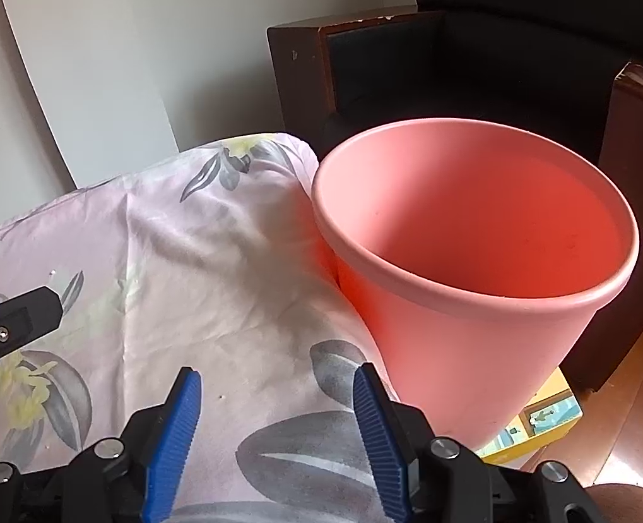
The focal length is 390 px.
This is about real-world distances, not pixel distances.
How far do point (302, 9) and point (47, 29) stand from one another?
0.881 m

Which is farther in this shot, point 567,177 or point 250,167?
point 250,167

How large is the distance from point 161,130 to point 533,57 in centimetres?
94.0

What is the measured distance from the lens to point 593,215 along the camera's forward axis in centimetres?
24.2

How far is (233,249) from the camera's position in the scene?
0.254m

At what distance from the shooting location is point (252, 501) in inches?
5.39

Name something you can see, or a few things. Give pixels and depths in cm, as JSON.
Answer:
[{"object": "pink bin", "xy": [477, 263], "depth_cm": 36.8}]

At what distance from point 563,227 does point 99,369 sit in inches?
14.15

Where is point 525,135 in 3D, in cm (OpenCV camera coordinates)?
(17.8, -10.7, 28.8)

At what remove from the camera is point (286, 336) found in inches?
7.92

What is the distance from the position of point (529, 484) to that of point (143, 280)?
259 mm

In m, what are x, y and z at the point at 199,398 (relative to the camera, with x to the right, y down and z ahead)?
(-0.038, 0.044, 0.114)

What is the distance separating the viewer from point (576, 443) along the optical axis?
0.534m

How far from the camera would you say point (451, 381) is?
0.211m

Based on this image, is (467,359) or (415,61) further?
(415,61)

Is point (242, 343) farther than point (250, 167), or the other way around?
point (250, 167)

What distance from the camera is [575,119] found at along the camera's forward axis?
0.719 m

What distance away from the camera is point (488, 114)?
0.732m
